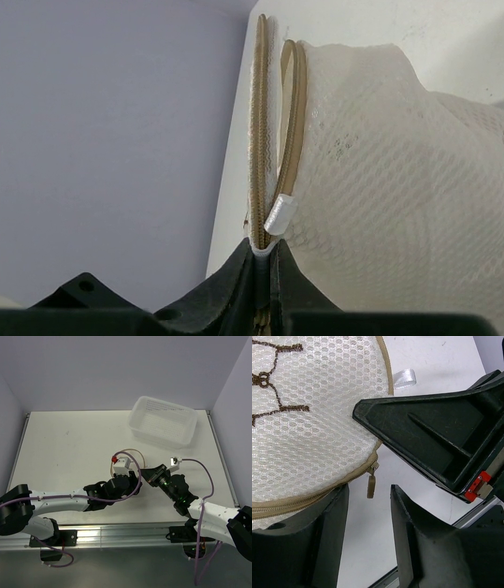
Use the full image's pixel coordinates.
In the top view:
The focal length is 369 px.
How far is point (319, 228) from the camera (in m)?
0.136
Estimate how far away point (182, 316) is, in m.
0.073
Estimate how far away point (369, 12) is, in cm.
37.4
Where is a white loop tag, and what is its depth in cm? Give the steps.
Pixel: (280, 213)
Edge pixels: (271, 234), (290, 196)
Apparent span = sqrt((290 - 271)^2 + (234 - 196)^2) = 42 px
Physical span: about 1.4 cm
Depth = focal length * physical span / apparent span = 369 * 1.4 / 42 = 12.3 cm
